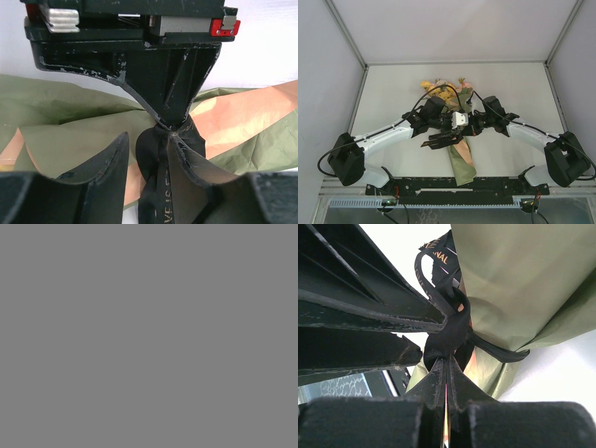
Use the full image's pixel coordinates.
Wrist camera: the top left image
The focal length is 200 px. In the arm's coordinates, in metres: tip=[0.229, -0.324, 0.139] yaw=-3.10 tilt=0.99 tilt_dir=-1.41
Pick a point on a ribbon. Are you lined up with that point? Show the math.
Ribbon: pixel (156, 186)
Spot straight below the gripper: (153, 135)
Error right in the picture: about -0.001 m
Error up in the picture: about -0.049 m
Picture right, in the arm's axes = (cos(yaw), sin(yaw)) = (cos(-3.10), sin(-3.10)) = (-0.999, -0.042)
Picture up, in the arm's axes = (-sin(yaw), cos(yaw)) = (0.042, -0.999)
Move = error right * picture right + error up * picture up = -0.001 * (-0.999, -0.042) + (-0.049) * (0.042, -0.999) = (-0.001, 0.049) m
Target = tip + move = (0.229, -0.324) + (-0.001, 0.049) = (0.228, -0.275) m
Length of the move = sqrt((-0.001)^2 + 0.049^2) = 0.049 m
Lined up (within 0.02 m)? 0.049 >= 0.02, so no
